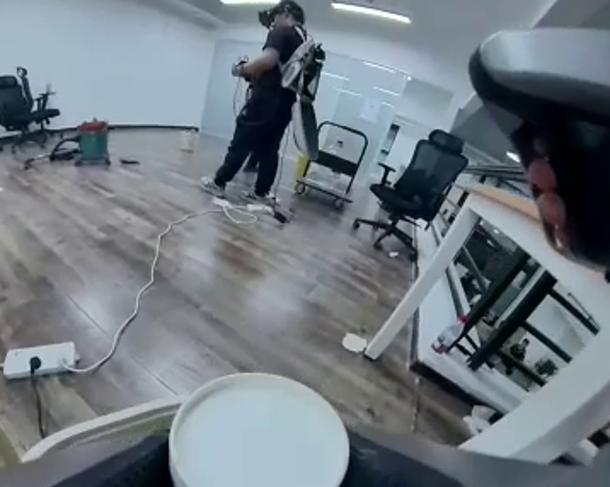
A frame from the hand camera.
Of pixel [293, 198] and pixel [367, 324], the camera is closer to pixel [367, 324].
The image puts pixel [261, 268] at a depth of 134 cm.
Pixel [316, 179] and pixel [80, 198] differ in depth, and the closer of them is pixel [80, 198].
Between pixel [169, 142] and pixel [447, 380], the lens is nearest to pixel [447, 380].
